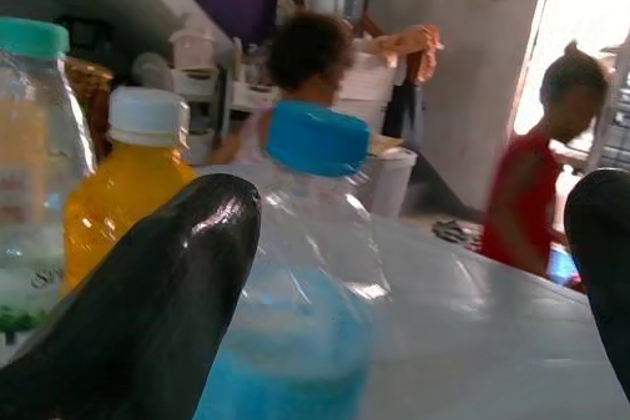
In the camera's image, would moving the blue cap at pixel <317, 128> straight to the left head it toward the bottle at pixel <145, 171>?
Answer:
Yes.
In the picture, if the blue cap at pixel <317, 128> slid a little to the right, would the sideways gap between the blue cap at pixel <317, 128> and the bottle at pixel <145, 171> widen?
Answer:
Yes.
